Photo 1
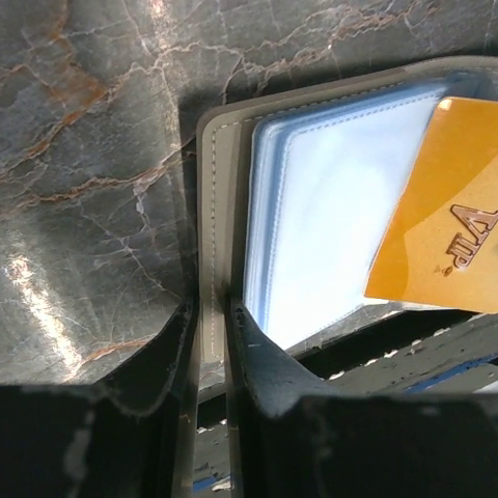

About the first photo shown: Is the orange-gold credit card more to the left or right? right
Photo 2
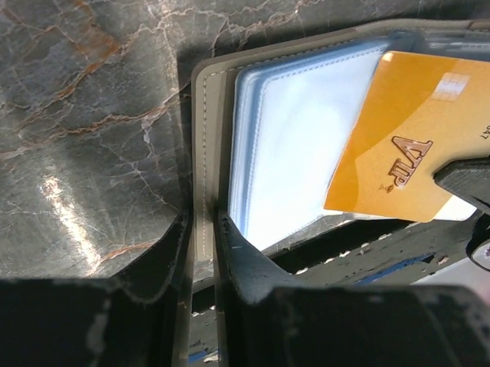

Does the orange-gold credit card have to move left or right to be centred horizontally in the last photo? left
